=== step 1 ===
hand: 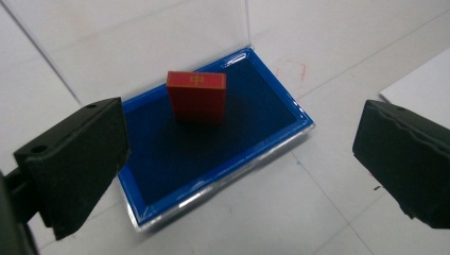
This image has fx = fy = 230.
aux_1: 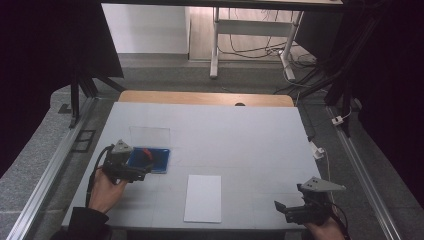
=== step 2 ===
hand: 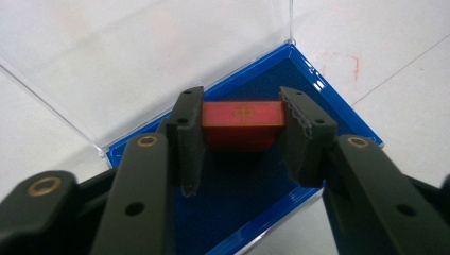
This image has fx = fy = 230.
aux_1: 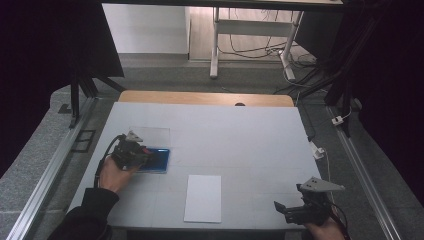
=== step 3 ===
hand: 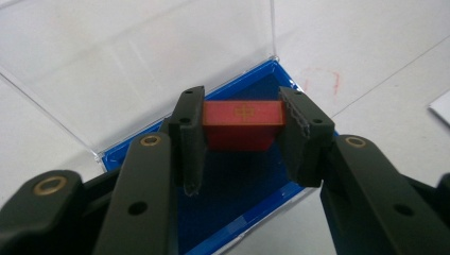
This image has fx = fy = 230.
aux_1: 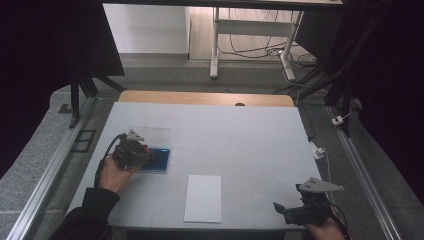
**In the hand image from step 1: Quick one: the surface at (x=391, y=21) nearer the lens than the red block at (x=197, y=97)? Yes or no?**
no

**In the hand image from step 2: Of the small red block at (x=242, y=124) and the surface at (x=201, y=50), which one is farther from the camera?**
the surface at (x=201, y=50)

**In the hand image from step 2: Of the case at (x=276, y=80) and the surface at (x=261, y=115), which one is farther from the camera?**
the case at (x=276, y=80)

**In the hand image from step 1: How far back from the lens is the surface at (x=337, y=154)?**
~172 mm

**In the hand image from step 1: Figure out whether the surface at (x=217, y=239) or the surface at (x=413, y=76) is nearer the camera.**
the surface at (x=217, y=239)

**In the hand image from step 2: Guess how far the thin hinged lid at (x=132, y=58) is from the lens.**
~168 mm

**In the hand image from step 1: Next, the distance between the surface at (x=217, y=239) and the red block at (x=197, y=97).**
~89 mm

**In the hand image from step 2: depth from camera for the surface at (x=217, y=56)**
~168 mm

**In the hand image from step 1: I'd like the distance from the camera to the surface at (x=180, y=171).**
~147 mm

